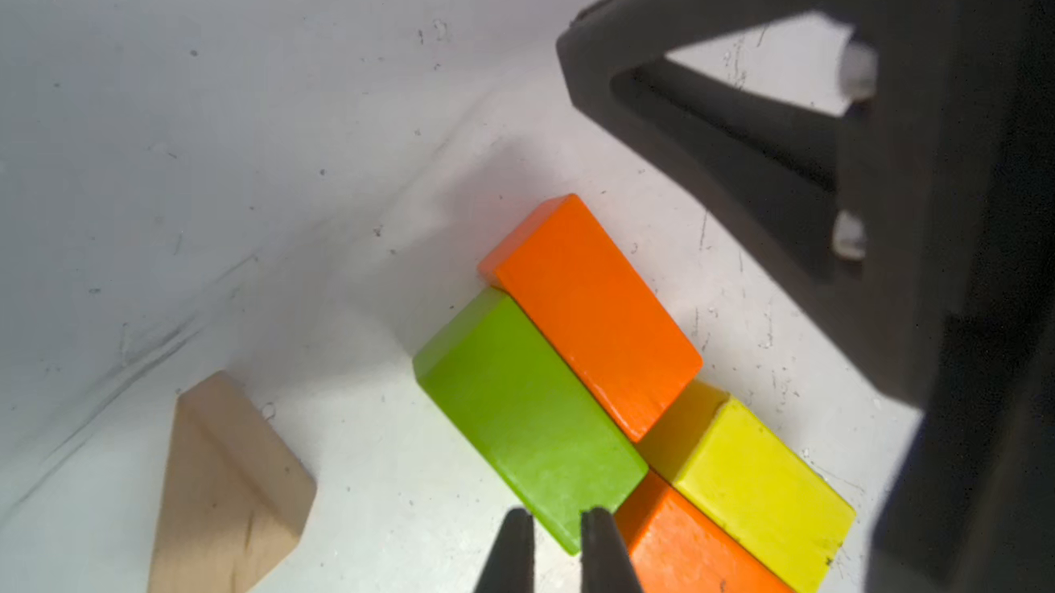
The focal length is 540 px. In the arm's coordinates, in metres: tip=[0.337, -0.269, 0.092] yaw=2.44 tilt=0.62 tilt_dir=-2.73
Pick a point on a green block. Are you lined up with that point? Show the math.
Green block: at (489, 368)
Spot straight below the gripper: (513, 462)
Gap right in the picture ≈ -0.006 m
Gap up in the picture ≈ 0.022 m
Picture right, in the arm's axes = (cos(yaw), sin(yaw)) = (cos(2.44), sin(2.44)) = (-0.764, 0.645)
Picture up, in the arm's axes = (-sin(yaw), cos(yaw)) = (-0.645, -0.764)
Move = gap right × picture right + gap up × picture up = -0.006 × (-0.764, 0.645) + 0.022 × (-0.645, -0.764) = (-0.010, -0.021) m
Target = tip + move = (0.337, -0.269) + (-0.010, -0.021) = (0.327, -0.290) m
Distance to move = √((-0.010)² + (-0.021)²) = 0.023 m
Lined up (within 0.02 m)? 0.023 ≥ 0.02, so no
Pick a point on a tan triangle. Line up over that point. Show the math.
Tan triangle: at (236, 499)
Spot straight below the gripper: (513, 462)
Gap right in the picture ≈ -0.061 m
Gap up in the picture ≈ -0.002 m
Picture right, in the arm's axes = (cos(yaw), sin(yaw)) = (cos(2.44), sin(2.44)) = (-0.764, 0.645)
Picture up, in the arm's axes = (-sin(yaw), cos(yaw)) = (-0.645, -0.764)
Move = gap right × picture right + gap up × picture up = -0.061 × (-0.764, 0.645) + (-0.002) × (-0.645, -0.764) = (0.048, -0.038) m
Target = tip + move = (0.337, -0.269) + (0.048, -0.038) = (0.385, -0.307) m
Distance to move = √(0.048² + (-0.038)²) = 0.061 m
Lined up before moving (within 0.02 m)? 0.061 ≥ 0.02, so no
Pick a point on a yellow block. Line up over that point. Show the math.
Yellow block: at (715, 452)
Spot straight below the gripper: (513, 462)
Gap right in the picture ≈ 0.059 m
Gap up in the picture ≈ -0.003 m
Picture right, in the arm's axes = (cos(yaw), sin(yaw)) = (cos(2.44), sin(2.44)) = (-0.764, 0.645)
Picture up, in the arm's axes = (-sin(yaw), cos(yaw)) = (-0.645, -0.764)
Move = gap right × picture right + gap up × picture up = 0.059 × (-0.764, 0.645) + (-0.003) × (-0.645, -0.764) = (-0.043, 0.040) m
Target = tip + move = (0.337, -0.269) + (-0.043, 0.040) = (0.294, -0.229) m
Distance to move = √((-0.043)² + 0.040²) = 0.059 m
Lined up before moving (within 0.02 m)? 0.059 ≥ 0.02, so no
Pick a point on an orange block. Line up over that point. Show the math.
Orange block: at (558, 265)
Spot straight below the gripper: (513, 462)
Gap right in the picture ≈ 0.012 m
Gap up in the picture ≈ 0.047 m
Picture right, in the arm's axes = (cos(yaw), sin(yaw)) = (cos(2.44), sin(2.44)) = (-0.764, 0.645)
Picture up, in the arm's axes = (-sin(yaw), cos(yaw)) = (-0.645, -0.764)
Move = gap right × picture right + gap up × picture up = 0.012 × (-0.764, 0.645) + 0.047 × (-0.645, -0.764) = (-0.039, -0.028) m
Target = tip + move = (0.337, -0.269) + (-0.039, -0.028) = (0.298, -0.297) m
Distance to move = √((-0.039)² + (-0.028)²) = 0.048 m
Lined up before moving (within 0.02 m)? 0.048 ≥ 0.02, so no
